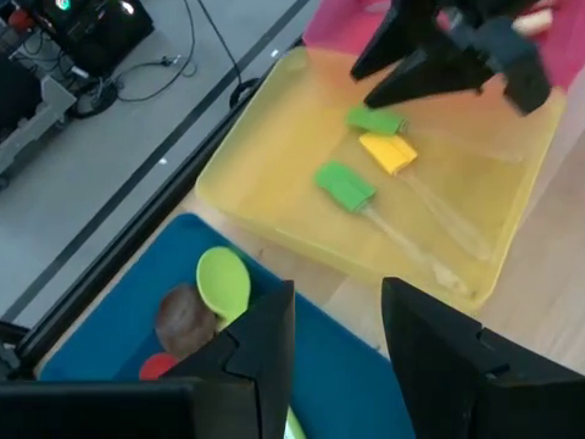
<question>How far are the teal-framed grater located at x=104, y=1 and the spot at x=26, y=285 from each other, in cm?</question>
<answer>No teal-framed grater in view, so I can't say.</answer>
